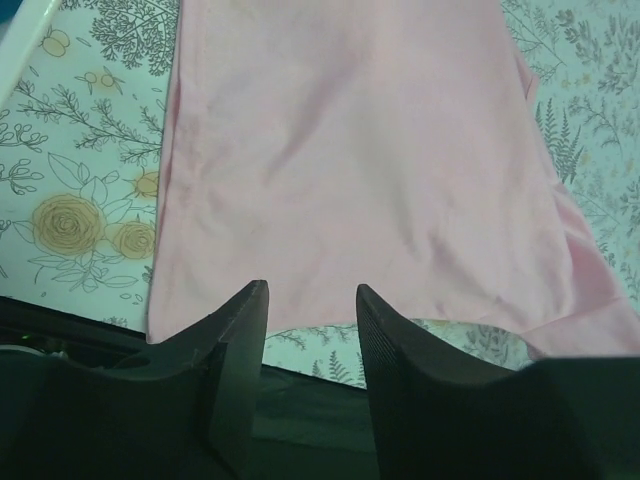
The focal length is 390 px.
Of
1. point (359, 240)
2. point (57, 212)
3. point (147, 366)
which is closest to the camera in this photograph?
point (147, 366)

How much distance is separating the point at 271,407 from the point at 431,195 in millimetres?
248

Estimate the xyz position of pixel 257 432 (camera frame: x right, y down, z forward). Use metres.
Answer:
(-0.048, 0.167, 0.346)

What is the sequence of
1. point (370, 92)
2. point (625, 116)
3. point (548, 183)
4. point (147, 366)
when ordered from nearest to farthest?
point (147, 366) → point (370, 92) → point (548, 183) → point (625, 116)

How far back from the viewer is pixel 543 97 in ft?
1.40

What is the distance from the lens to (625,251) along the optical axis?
59.5 centimetres

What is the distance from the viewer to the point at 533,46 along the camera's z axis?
40.1 centimetres

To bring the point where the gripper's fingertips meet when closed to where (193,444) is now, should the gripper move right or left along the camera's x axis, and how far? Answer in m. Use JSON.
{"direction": "left", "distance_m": 0.019}

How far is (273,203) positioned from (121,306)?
13.2 cm

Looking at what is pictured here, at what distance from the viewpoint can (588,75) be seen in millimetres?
455

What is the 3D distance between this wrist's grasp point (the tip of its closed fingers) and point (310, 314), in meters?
0.20

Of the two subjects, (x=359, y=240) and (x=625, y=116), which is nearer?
(x=359, y=240)

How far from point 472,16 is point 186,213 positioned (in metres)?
0.31

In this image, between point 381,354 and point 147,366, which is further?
point 381,354

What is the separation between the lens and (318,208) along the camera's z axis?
0.33m

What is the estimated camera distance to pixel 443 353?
8.0 centimetres

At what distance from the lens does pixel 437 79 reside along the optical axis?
35.3 centimetres

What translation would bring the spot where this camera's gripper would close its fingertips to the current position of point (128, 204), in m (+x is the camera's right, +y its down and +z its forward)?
(-0.120, -0.044, 0.109)

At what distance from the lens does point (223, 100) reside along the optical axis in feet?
0.89

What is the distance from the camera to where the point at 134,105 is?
24.6cm

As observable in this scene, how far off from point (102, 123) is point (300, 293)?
0.19 metres

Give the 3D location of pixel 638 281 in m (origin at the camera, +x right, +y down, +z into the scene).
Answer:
(0.541, 0.063, 0.642)

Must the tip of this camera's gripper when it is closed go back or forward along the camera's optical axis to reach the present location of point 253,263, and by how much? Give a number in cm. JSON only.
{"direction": "forward", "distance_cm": 16.0}

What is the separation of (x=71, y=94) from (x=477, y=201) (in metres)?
0.37

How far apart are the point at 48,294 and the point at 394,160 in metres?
0.28

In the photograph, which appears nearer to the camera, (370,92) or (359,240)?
(370,92)

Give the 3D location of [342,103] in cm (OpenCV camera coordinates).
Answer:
(2.4, -11.2, 31.4)
